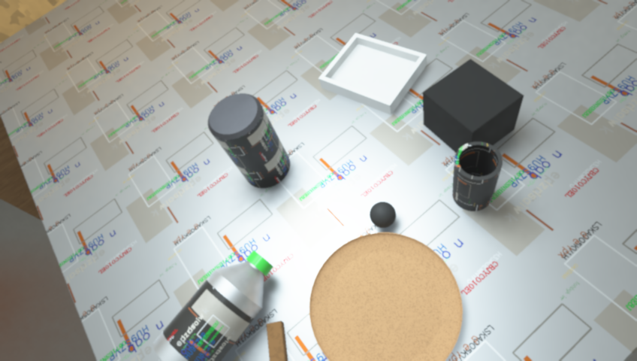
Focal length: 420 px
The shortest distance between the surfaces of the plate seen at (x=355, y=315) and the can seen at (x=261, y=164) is 128 mm.
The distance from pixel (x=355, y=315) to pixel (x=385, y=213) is 116 mm.
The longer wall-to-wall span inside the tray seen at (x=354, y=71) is 107 mm.
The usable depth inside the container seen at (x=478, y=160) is 72 mm.
